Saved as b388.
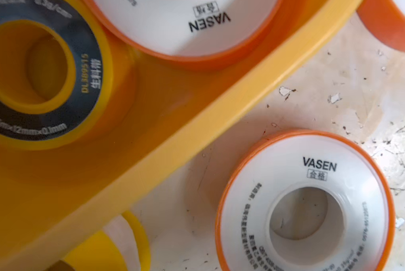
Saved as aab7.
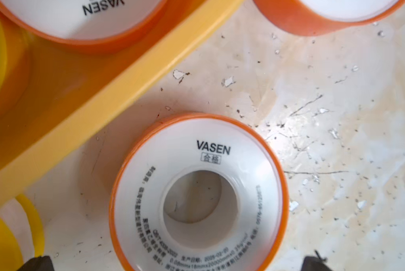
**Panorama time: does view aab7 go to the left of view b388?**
no

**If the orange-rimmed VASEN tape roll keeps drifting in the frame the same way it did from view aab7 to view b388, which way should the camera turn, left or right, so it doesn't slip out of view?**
right

